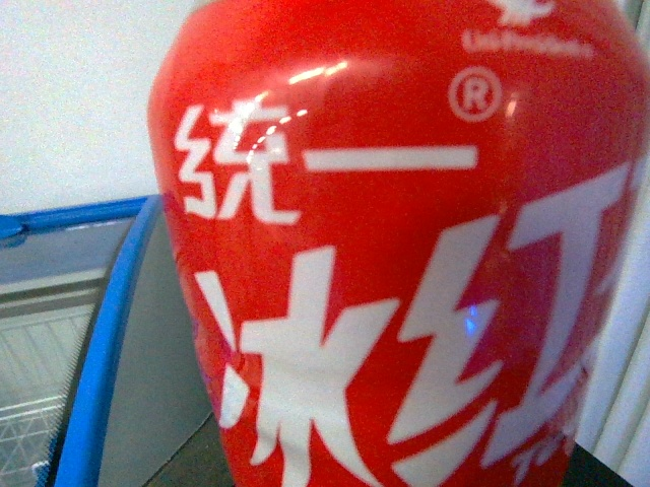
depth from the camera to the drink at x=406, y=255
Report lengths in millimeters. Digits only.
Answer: 79
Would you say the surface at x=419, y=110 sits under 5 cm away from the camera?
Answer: no
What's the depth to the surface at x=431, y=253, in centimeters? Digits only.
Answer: 7.9
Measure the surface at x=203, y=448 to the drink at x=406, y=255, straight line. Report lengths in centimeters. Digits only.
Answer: 5.0
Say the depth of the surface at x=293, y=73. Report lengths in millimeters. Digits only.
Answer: 86
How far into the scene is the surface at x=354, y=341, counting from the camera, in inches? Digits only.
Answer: 3.1
